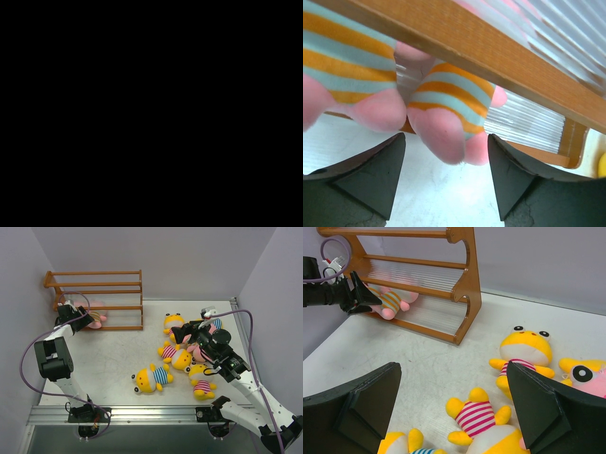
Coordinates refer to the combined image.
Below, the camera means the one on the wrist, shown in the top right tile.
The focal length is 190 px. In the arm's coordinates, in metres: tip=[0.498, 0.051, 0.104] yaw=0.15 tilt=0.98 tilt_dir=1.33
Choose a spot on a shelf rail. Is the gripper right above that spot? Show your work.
Shelf rail: at (502, 52)
Going straight down, the gripper lands at: (447, 137)
Gap right in the picture: about -0.013 m (measured in the arm's xy plane; from this camera angle, the point appears right of the landing spot)
Gap up in the picture: about 0.043 m
Picture right, in the arm's axes = (cos(yaw), sin(yaw)) = (cos(0.15), sin(0.15)) = (0.989, 0.149)
Picture up, in the arm's axes = (-sin(yaw), cos(yaw)) = (-0.149, 0.989)
Move = gap right * picture right + gap up * picture up = -0.013 * (0.989, 0.149) + 0.043 * (-0.149, 0.989) = (-0.019, 0.041) m
Target = tip + move = (0.498, 0.051) + (-0.019, 0.041) = (0.479, 0.092) m
Length of the move = sqrt((-0.019)^2 + 0.041^2) = 0.045 m
Lined up (within 0.02 m)? 0.045 >= 0.02, so no
